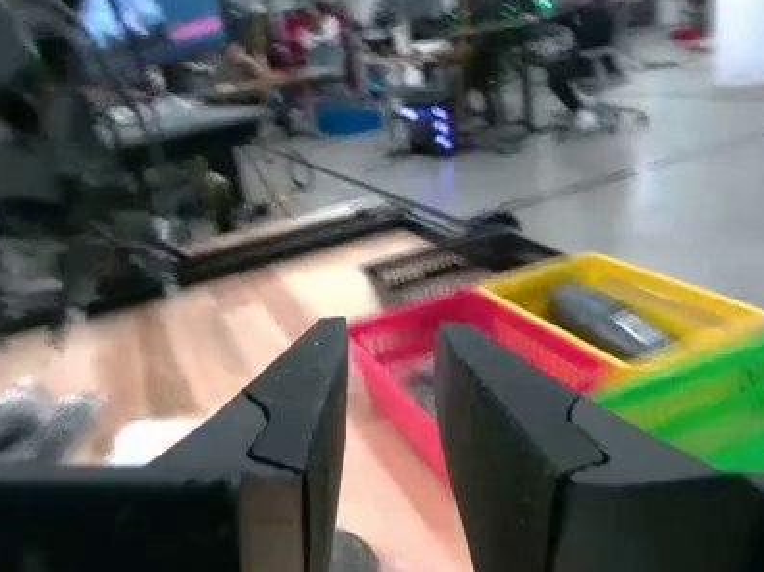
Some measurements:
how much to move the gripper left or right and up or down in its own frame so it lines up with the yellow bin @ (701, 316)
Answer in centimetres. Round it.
Right: 23 cm, down: 14 cm.
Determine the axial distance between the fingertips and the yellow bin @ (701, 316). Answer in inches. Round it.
Approx. 11 in.
